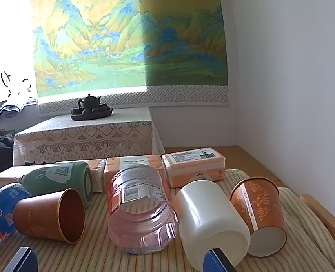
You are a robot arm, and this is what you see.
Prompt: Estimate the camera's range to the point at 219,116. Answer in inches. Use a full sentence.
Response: The estimated depth of the point at 219,116 from the camera is 74 inches.

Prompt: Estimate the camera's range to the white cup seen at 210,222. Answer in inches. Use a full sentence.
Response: The estimated depth of the white cup seen at 210,222 from the camera is 9 inches.

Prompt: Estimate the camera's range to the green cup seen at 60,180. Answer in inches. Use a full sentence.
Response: The estimated depth of the green cup seen at 60,180 from the camera is 13 inches.

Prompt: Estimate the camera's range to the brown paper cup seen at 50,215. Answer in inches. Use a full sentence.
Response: The estimated depth of the brown paper cup seen at 50,215 from the camera is 10 inches.

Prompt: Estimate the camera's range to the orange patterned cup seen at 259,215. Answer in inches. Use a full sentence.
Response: The estimated depth of the orange patterned cup seen at 259,215 from the camera is 10 inches.

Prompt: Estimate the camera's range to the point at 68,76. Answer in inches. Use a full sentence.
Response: The estimated depth of the point at 68,76 from the camera is 68 inches.

